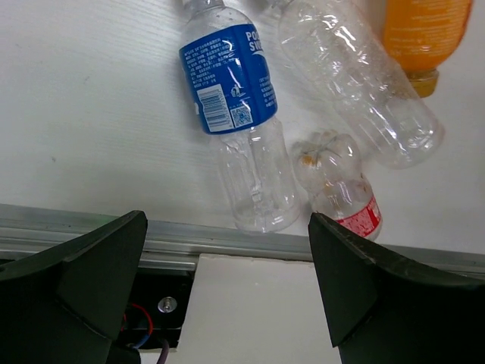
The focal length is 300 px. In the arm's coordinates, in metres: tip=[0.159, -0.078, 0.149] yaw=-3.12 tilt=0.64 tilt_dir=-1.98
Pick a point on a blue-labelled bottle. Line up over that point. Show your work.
Blue-labelled bottle: pixel (221, 53)
Spot straight below the gripper: (188, 158)
Gap right in the image ≈ 0.017 m
Gap up in the image ≈ 0.085 m
Image right, in the arm's axes = (cos(yaw), sin(yaw)) = (cos(-3.12), sin(-3.12)) = (-1.000, -0.022)
Image up, in the arm's axes = (-sin(yaw), cos(yaw)) = (0.022, -1.000)
Move = gap right · image right + gap up · image up = 0.017 · (-1.000, -0.022) + 0.085 · (0.022, -1.000) = (-0.015, -0.085) m
New position = tip + move = (0.159, -0.078) + (-0.015, -0.085) = (0.144, -0.163) m
Length of the move = √((-0.015)² + (-0.085)²) = 0.086 m
Lined up already (within 0.02 m)? 0.086 ≥ 0.02, so no
